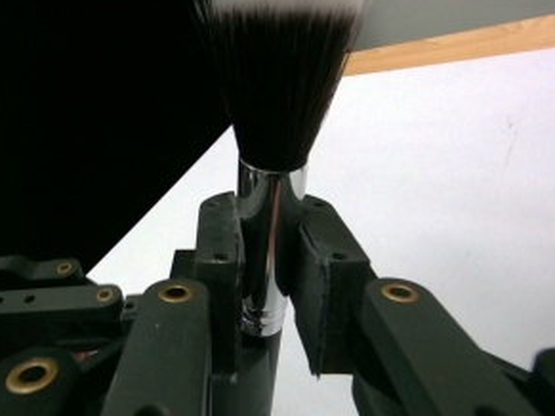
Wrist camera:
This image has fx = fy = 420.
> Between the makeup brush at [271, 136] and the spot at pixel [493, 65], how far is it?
It comes to 0.382 m.
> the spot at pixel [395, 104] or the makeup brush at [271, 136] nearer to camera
Pretty sure it's the makeup brush at [271, 136].
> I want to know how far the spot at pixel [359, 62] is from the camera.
That's 0.572 m.
